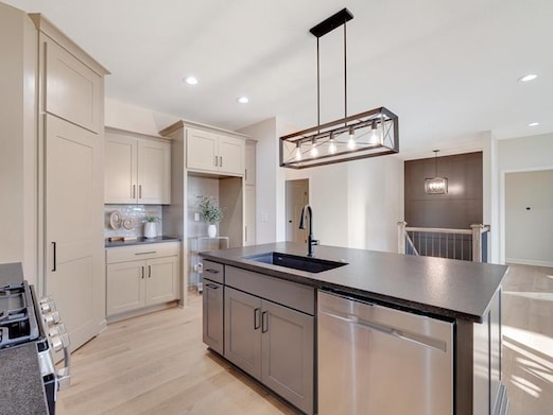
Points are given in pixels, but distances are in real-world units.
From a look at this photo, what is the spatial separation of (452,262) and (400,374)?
1071 mm

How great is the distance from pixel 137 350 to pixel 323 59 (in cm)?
319

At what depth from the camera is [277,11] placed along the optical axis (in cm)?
203

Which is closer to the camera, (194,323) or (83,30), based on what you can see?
(83,30)

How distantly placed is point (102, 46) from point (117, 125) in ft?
4.43

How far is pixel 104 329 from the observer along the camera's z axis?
2.82 m

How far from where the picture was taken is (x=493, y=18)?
2.20m

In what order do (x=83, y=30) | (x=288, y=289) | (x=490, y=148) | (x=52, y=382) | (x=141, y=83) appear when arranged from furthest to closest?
1. (x=490, y=148)
2. (x=141, y=83)
3. (x=83, y=30)
4. (x=288, y=289)
5. (x=52, y=382)

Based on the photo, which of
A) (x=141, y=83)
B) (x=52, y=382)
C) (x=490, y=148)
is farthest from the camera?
(x=490, y=148)

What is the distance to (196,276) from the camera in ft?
13.9

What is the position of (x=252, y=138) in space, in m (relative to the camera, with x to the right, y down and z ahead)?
(-0.40, -1.08, 4.42)

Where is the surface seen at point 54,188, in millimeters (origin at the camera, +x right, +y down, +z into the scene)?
(-1793, -152, 2163)

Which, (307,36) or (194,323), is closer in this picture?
(307,36)

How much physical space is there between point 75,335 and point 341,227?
14.5ft

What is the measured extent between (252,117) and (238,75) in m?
1.29

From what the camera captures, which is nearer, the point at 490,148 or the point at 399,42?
the point at 399,42

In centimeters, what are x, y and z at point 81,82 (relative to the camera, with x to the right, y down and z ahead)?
(-177, -113, 245)

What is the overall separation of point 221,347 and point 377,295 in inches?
58.7

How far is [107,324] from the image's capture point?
9.77 ft

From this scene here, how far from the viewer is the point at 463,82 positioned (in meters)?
3.25

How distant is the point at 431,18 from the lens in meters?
2.17

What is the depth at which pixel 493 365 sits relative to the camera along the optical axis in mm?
1587

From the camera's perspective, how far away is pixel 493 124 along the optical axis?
4.87 m
